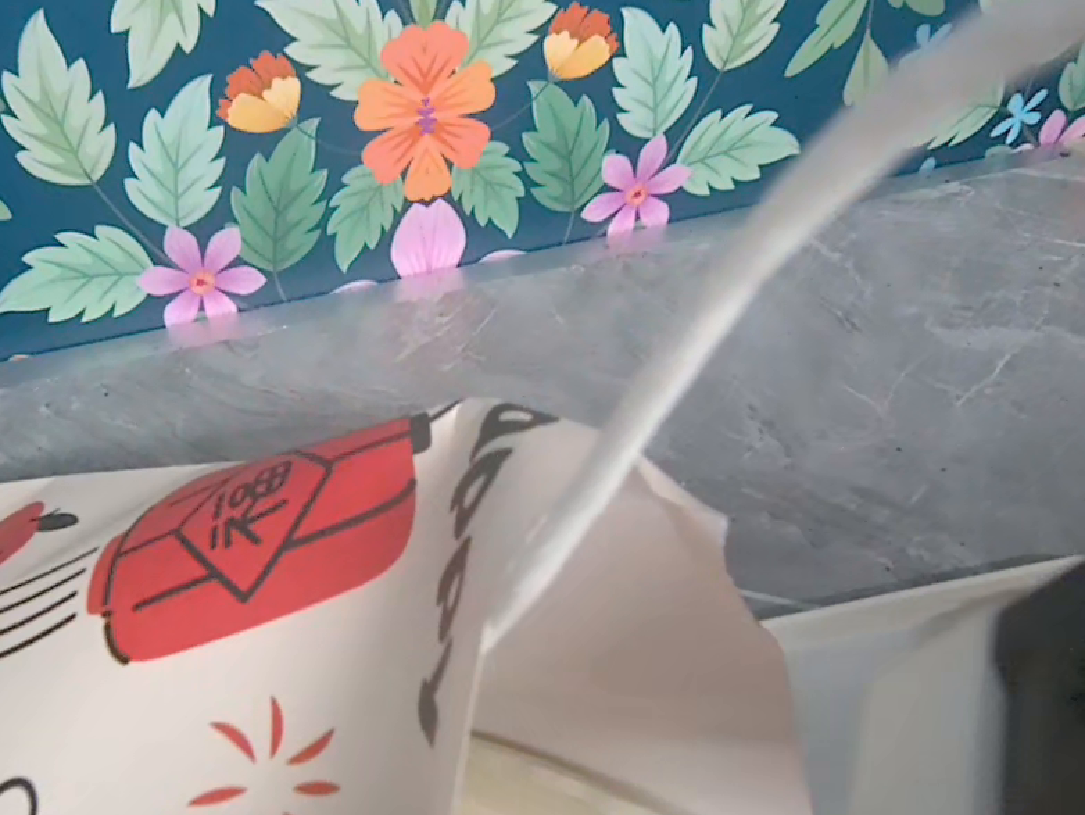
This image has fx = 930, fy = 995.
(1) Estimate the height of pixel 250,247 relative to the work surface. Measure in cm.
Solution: Its height is 1.9 cm.
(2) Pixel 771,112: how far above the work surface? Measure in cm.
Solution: Its height is 4.0 cm.
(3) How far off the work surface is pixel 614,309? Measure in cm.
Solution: It's 0.0 cm up.
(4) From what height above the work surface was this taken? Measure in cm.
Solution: The camera is at 30.6 cm.
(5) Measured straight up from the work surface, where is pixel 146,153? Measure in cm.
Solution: It's 7.5 cm up.
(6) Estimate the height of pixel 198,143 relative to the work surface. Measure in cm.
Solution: It's 7.5 cm up.
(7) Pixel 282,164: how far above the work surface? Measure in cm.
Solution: It's 5.9 cm up.
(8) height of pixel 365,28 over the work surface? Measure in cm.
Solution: It's 11.4 cm up.
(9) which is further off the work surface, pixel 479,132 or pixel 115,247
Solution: It's pixel 479,132.
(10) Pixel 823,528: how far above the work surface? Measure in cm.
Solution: Its height is 0.0 cm.
